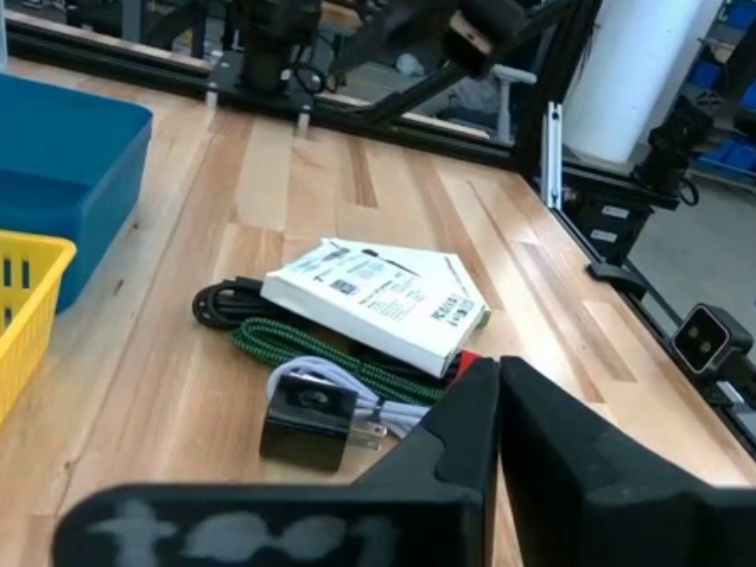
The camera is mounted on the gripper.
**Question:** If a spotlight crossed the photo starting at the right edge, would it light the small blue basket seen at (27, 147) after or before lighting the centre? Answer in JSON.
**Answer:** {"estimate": "after"}

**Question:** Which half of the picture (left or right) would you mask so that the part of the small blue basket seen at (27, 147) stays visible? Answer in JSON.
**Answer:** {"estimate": "right"}

